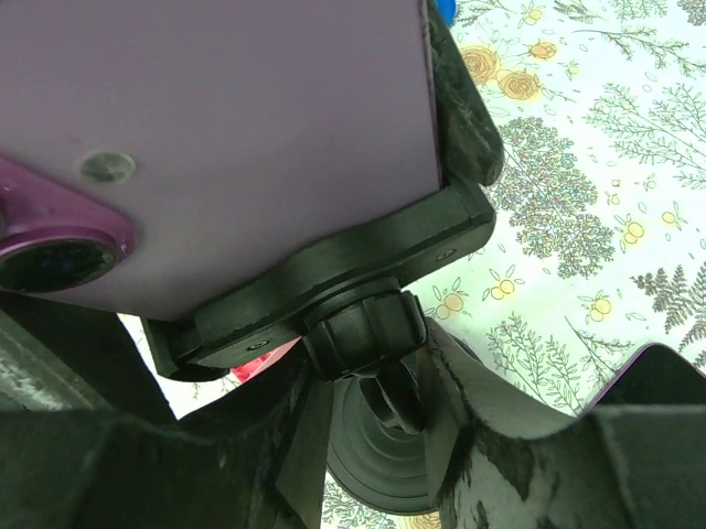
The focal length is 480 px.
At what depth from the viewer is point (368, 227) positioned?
0.100 metres

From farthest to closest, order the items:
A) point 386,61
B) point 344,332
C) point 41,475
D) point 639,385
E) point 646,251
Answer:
point 646,251 → point 639,385 → point 344,332 → point 386,61 → point 41,475

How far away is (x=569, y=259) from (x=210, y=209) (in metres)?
0.287

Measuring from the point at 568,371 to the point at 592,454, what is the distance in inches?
11.11

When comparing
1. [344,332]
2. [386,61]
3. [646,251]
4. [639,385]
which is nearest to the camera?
[386,61]

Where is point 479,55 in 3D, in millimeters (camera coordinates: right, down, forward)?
(102, -169, 380)

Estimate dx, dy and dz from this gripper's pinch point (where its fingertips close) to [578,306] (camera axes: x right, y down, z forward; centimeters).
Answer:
(13.8, 0.7, 15.0)

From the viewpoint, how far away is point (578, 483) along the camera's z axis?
0.118 ft

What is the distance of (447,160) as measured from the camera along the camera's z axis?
0.294ft

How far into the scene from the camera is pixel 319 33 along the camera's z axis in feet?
0.183

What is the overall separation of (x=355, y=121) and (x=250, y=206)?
0.023 metres

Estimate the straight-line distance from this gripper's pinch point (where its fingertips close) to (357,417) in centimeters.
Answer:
13.1

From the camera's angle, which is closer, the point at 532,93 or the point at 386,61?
the point at 386,61

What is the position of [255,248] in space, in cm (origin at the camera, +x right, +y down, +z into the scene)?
(-1.9, -0.3, 9.4)

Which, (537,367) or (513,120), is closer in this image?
(537,367)

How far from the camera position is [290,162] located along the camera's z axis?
74 millimetres

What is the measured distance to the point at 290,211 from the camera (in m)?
0.087

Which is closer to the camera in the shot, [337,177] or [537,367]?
[337,177]

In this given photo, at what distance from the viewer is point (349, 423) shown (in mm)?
263

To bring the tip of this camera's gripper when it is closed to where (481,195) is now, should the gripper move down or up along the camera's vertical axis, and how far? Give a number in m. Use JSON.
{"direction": "up", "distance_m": 0.034}

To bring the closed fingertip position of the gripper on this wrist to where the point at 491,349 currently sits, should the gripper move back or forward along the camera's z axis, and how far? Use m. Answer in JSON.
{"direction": "forward", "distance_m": 0.149}

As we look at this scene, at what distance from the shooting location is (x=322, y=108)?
0.067 m

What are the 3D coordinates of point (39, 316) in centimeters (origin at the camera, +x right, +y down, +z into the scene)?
(-4.9, 0.8, 7.7)

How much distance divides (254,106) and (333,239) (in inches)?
1.64

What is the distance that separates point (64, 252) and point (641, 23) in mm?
446

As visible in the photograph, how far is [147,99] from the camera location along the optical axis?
2.18 inches

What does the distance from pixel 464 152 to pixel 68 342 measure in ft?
0.242
